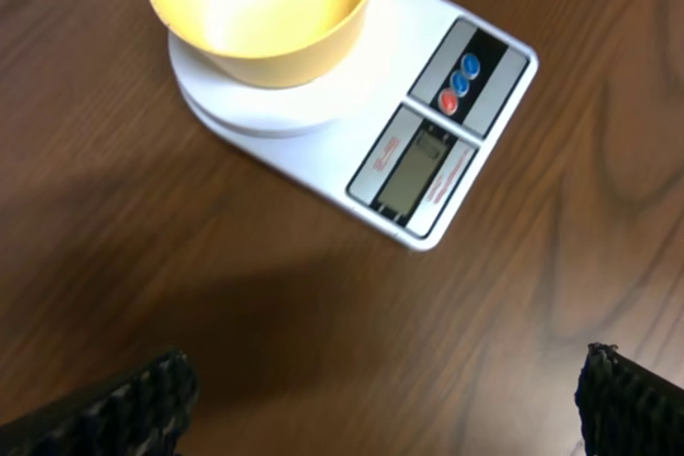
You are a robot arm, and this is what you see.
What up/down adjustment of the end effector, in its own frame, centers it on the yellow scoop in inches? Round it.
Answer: Relative to where the jaws point in the wrist view, the yellow scoop is 3 inches up.
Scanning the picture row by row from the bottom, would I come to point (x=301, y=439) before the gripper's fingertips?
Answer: Yes.
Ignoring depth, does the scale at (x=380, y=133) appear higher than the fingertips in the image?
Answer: Yes.
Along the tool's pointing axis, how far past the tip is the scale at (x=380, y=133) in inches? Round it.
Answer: The approach depth from the fingertips to the scale is about 7 inches.
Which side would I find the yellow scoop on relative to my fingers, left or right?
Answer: The lateral correction needed for the yellow scoop is to the left.
